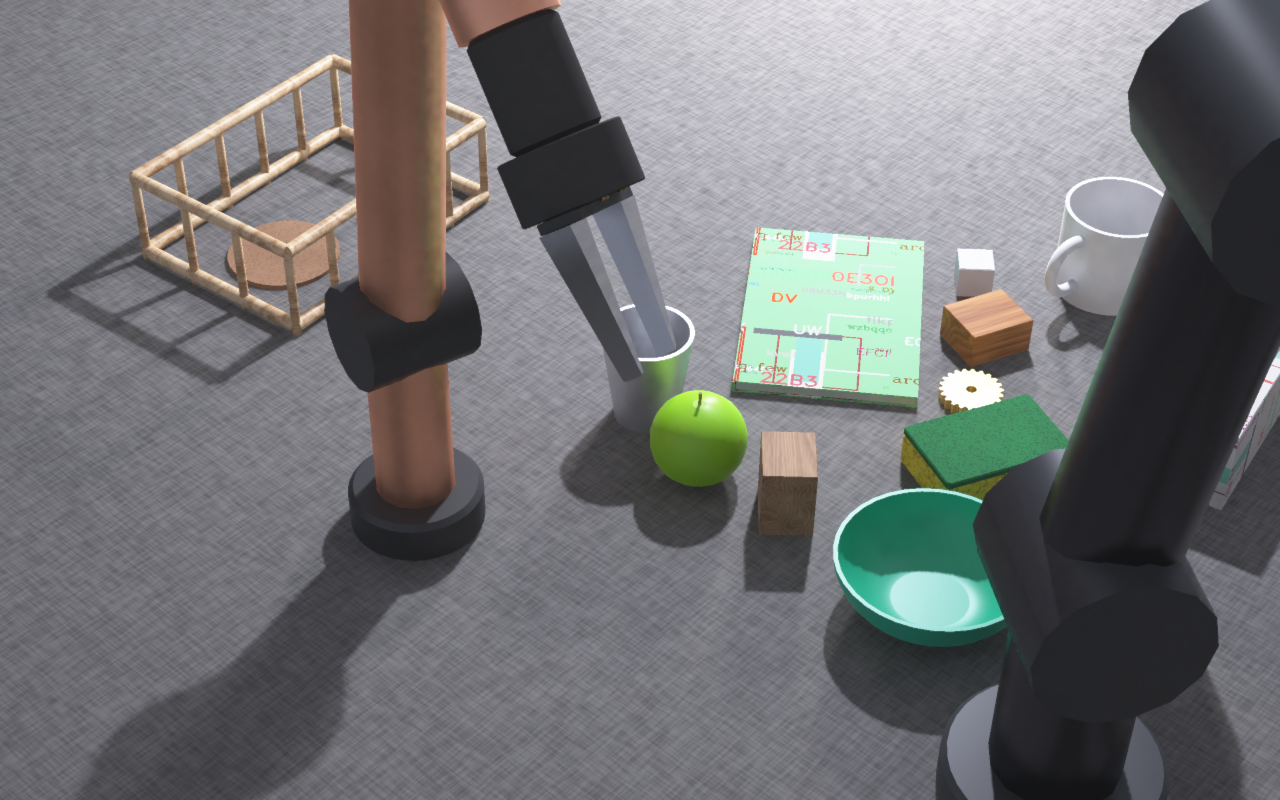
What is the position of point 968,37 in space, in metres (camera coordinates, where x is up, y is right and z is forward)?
(0.358, 0.324, 2.033)

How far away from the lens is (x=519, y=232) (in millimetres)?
1769

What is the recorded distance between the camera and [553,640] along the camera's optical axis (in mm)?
1400

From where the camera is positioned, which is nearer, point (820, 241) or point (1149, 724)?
point (1149, 724)

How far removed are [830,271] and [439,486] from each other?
43.4 cm

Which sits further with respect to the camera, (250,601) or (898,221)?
(898,221)

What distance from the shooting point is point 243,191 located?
1795 millimetres

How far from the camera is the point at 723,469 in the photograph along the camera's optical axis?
4.887ft

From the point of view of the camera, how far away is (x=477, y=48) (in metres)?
1.04

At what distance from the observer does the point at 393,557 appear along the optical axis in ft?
4.77

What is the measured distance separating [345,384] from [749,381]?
31.5cm

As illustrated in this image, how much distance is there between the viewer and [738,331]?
166.5 centimetres

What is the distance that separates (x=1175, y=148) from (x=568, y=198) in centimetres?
29.6

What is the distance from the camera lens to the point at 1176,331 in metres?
1.03

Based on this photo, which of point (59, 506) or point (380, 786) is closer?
point (380, 786)

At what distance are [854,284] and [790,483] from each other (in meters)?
0.30

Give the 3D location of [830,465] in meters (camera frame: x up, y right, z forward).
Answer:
(-0.049, 0.142, 1.540)
